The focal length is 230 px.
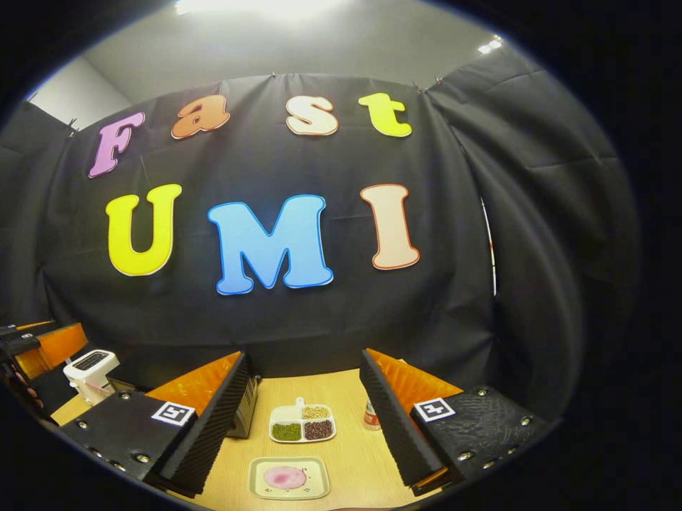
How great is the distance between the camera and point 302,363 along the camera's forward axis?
65.4 centimetres

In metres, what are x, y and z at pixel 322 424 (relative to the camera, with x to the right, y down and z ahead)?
(-0.019, 0.458, 0.402)

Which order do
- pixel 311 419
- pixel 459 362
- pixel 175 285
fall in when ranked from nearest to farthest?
pixel 311 419
pixel 175 285
pixel 459 362

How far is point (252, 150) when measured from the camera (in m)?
0.62

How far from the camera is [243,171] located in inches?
23.92

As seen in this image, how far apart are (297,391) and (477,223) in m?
0.92

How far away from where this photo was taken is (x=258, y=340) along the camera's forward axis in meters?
0.61

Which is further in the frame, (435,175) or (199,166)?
(435,175)

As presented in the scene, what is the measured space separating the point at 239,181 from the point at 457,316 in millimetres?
920

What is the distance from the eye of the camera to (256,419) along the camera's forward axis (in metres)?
0.41

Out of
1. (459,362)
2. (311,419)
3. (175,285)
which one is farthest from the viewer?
(459,362)

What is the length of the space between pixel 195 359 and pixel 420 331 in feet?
2.62

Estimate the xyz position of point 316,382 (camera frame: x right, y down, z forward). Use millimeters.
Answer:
(-59, 459, 620)

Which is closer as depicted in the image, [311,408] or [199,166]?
[311,408]

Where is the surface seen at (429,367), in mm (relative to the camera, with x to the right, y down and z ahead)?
(366, 481, 734)

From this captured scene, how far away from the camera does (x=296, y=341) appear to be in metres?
0.65

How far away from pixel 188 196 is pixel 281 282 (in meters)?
0.42

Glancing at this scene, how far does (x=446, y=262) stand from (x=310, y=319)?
525 mm

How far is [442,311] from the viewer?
0.75 metres

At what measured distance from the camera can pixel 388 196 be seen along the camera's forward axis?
72.4cm

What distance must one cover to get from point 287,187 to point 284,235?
0.558 feet

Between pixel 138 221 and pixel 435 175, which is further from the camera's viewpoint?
pixel 435 175

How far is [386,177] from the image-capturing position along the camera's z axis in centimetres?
73.2
